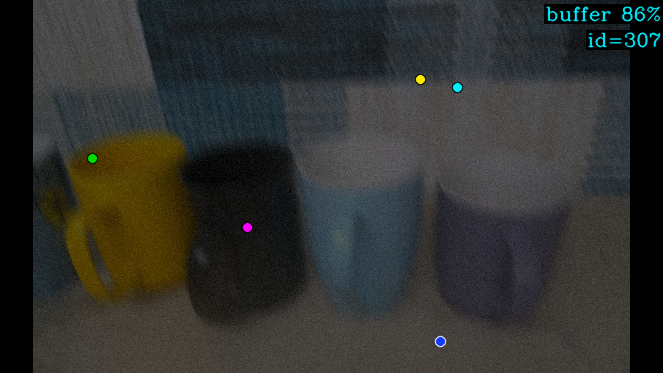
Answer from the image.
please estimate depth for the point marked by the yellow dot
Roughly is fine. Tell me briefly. 46 cm or so.
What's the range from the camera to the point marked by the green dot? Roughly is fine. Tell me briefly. Estimated at 35 cm.
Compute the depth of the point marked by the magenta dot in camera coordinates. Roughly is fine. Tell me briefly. That's 29 cm.
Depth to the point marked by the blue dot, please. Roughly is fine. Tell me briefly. Approximately 28 cm.
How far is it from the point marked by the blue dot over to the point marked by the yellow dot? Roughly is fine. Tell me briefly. ~27 cm
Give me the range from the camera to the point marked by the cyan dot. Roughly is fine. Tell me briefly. Maybe 46 cm.
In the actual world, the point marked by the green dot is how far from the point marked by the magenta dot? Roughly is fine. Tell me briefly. Best guess: 15 cm.
